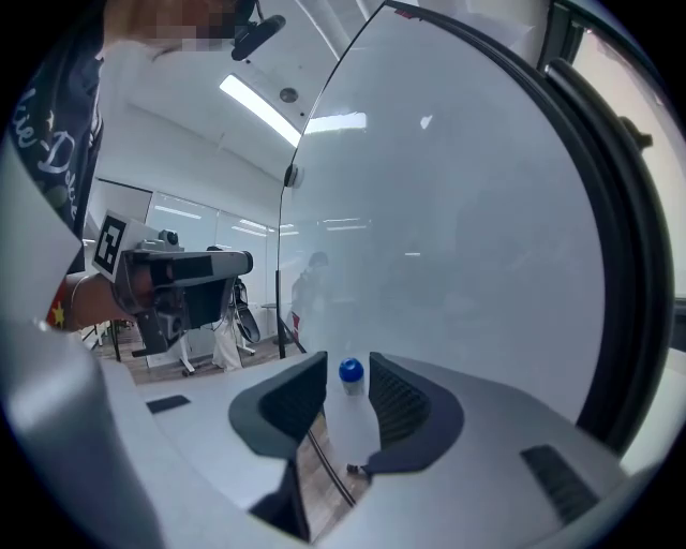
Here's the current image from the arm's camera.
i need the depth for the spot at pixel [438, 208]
115 mm
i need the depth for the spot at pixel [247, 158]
2324 mm
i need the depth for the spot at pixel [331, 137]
310 mm
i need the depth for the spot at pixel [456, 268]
107 mm
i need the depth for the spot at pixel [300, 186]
545 mm
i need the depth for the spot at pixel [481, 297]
90 mm
